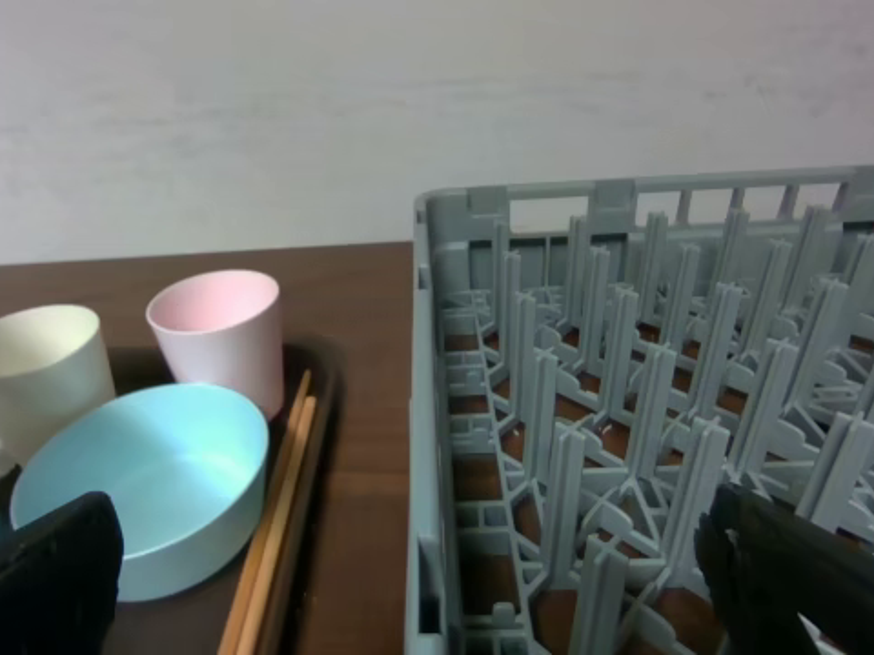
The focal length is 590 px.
In the horizontal range covered by the white cup seen at (x=60, y=384) and the pink cup seen at (x=210, y=335), is the pink cup seen at (x=210, y=335) at the left or right end?
Answer: right
When the white cup seen at (x=60, y=384) is dragged toward the photo's centre, which side of it trails, right or left?
Answer: left
To group a napkin with the light-blue bowl seen at (x=164, y=448), which side of the photo, left or right, should it be placed on?
Answer: left
Starting from the centre of the picture, which direction leads toward the light-blue bowl seen at (x=164, y=448), right or left?
Answer: left
